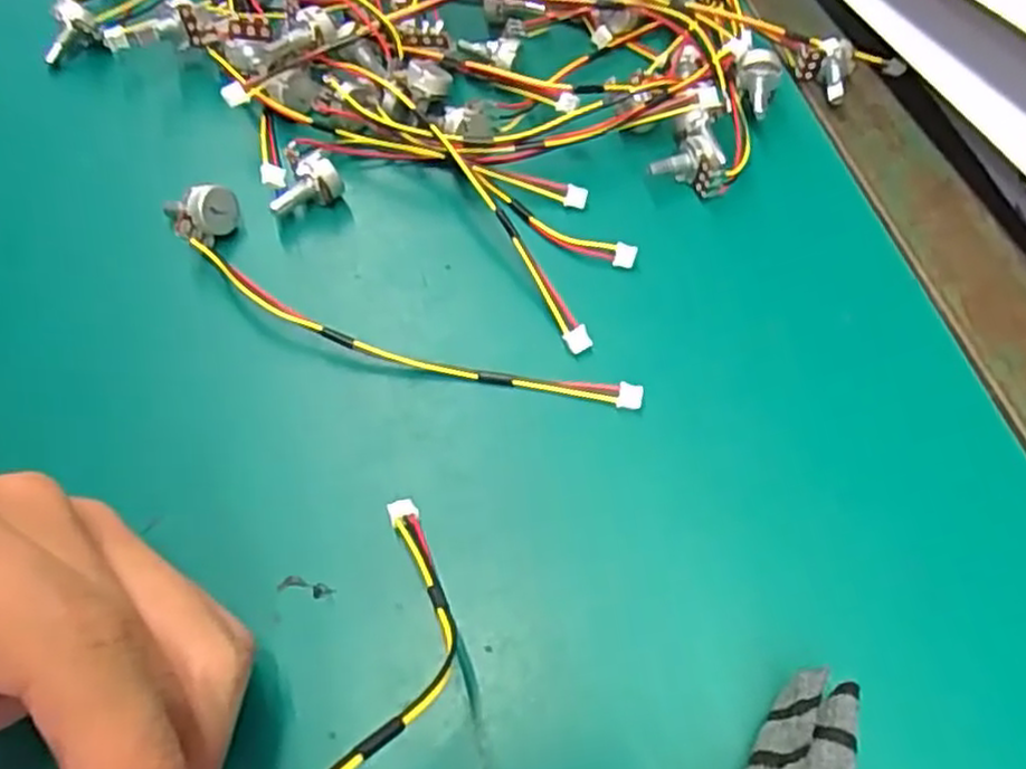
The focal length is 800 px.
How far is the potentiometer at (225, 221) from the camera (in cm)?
25.0
